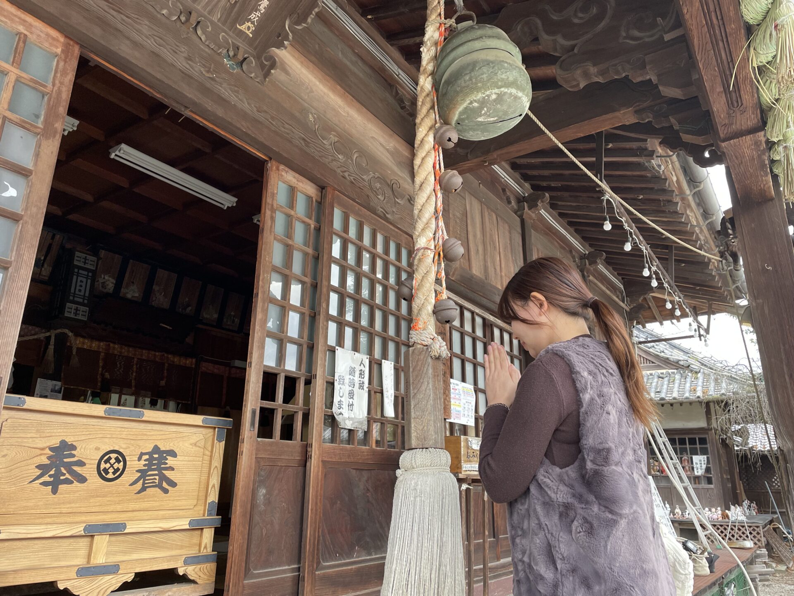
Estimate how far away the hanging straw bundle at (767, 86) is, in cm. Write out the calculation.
Edges: (765, 64), (770, 110)
Actual size ≈ 26.8 cm
Size in pixels = √((770 − 765)² + (110 − 64)²) = 46 px
Focal length ≈ 520 px
Depth = focal length × actual size ÷ size in pixels = 520 × 26.8 ÷ 46 = 303.0 cm
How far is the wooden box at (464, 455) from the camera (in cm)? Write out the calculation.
Edges: (462, 435), (462, 473)
Actual size ≈ 21.0 cm
Size in pixels = 473 − 435 = 38 px
Depth = focal length × actual size ÷ size in pixels = 520 × 21.0 ÷ 38 = 287.4 cm
